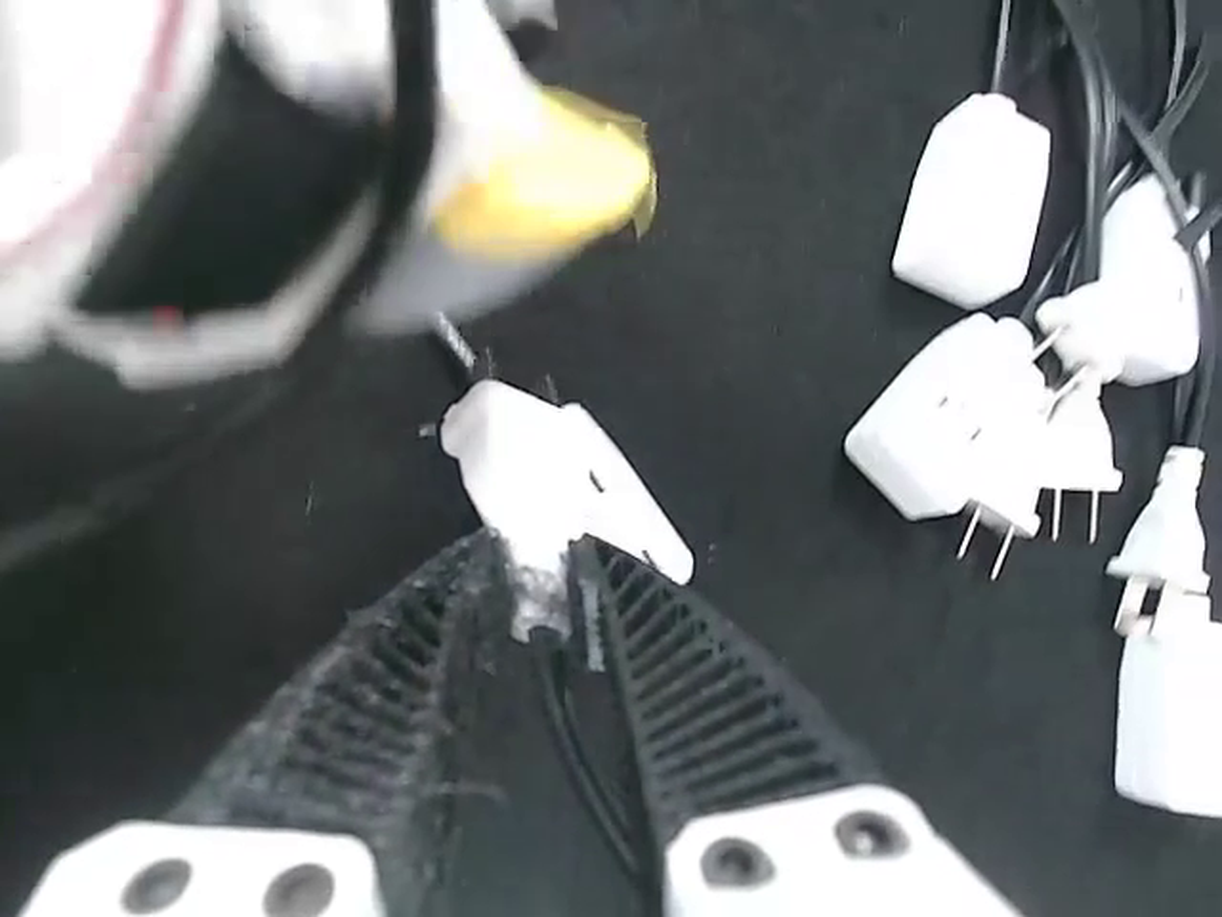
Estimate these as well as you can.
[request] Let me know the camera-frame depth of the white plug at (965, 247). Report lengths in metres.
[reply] Roughly 0.229 m.
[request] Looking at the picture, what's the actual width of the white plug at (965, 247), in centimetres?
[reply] Roughly 3.4 cm.
